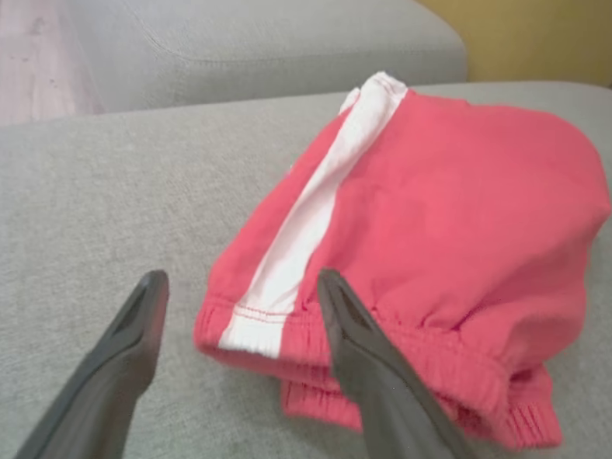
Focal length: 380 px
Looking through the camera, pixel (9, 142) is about 0.22 m away.
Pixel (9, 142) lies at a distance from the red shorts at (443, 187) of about 0.28 m.
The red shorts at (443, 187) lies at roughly 0.24 m from the camera.
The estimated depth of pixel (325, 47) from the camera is 0.53 m.
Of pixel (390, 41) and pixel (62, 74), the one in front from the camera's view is pixel (390, 41).
